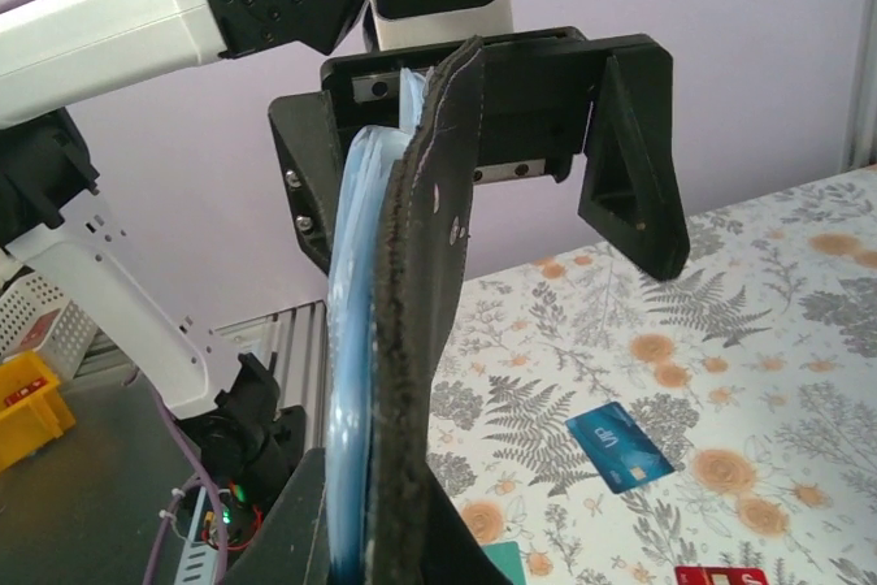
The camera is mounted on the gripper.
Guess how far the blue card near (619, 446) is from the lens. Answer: 48.1cm
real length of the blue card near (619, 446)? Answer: 8.0cm
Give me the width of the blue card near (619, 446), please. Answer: 5.4cm
